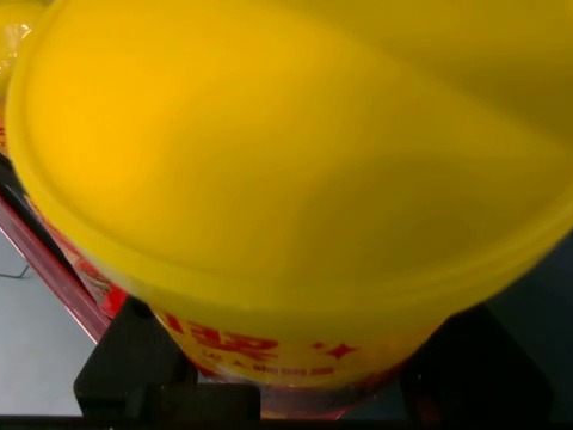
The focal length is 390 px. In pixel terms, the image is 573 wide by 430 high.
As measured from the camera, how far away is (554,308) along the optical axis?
26.8 centimetres

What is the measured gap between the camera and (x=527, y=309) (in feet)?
0.88

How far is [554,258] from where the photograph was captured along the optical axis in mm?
291

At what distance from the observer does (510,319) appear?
0.26 meters

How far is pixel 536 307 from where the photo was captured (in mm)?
268

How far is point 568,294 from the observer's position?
274 mm
